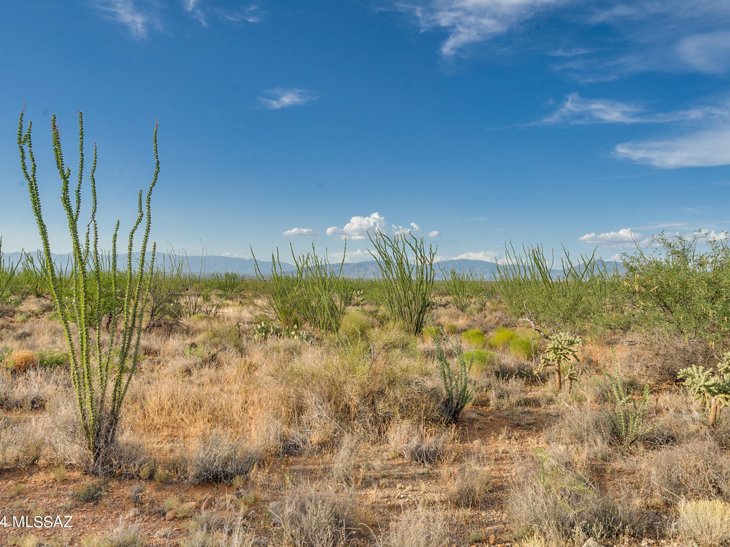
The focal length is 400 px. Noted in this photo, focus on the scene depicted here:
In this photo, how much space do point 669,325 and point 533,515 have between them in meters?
4.61

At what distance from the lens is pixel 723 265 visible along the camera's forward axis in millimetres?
5834

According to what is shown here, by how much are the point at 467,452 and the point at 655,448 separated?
1847 mm

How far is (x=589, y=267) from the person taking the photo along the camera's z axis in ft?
34.7

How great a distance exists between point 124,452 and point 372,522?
7.50 feet

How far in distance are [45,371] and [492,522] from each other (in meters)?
6.59

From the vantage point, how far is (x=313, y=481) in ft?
11.4

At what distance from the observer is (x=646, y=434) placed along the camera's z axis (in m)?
4.05

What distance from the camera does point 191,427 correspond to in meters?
4.48

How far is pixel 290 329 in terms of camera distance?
9193mm

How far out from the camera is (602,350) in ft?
25.7

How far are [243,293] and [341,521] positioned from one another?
51.6 ft

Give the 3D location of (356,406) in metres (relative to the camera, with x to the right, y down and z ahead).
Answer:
(-0.10, 1.57, 4.71)

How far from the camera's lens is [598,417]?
4261 mm

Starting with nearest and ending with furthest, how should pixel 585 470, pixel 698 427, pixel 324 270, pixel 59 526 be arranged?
1. pixel 59 526
2. pixel 585 470
3. pixel 698 427
4. pixel 324 270

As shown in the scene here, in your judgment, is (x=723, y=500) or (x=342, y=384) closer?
(x=723, y=500)

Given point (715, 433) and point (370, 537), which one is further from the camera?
point (715, 433)

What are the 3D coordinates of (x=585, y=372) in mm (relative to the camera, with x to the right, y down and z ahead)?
(3629, 1637, 6517)

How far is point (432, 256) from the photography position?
357 inches

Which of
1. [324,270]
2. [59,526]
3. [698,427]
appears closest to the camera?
[59,526]

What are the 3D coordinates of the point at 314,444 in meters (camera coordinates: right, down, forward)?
(-0.52, 1.78, 4.17)

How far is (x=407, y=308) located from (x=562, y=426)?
16.8 feet

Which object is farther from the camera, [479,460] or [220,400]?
[220,400]
